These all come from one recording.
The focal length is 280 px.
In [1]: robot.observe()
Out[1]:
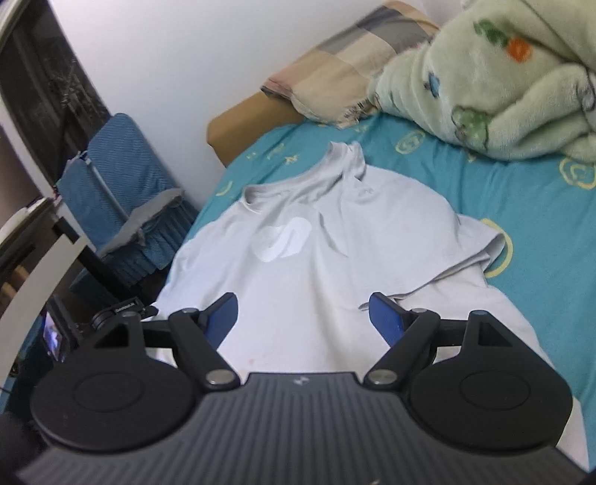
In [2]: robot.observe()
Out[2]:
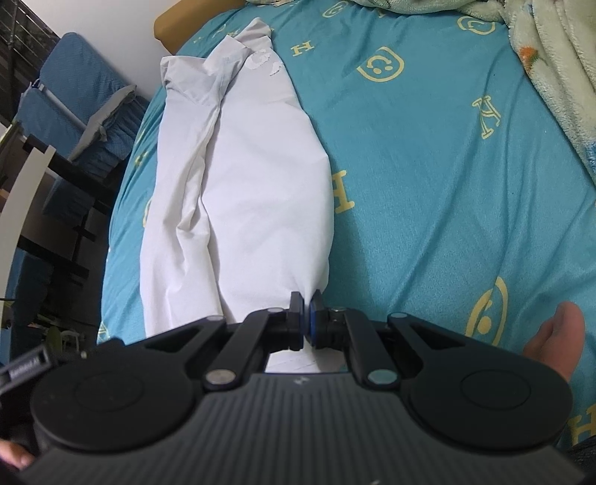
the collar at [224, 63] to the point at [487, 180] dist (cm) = 47.3
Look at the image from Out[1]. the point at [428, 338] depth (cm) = 7.3
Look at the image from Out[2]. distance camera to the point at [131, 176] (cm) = 48.4
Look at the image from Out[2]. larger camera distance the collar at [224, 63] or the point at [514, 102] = collar at [224, 63]
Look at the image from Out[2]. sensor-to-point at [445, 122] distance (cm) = 24.6
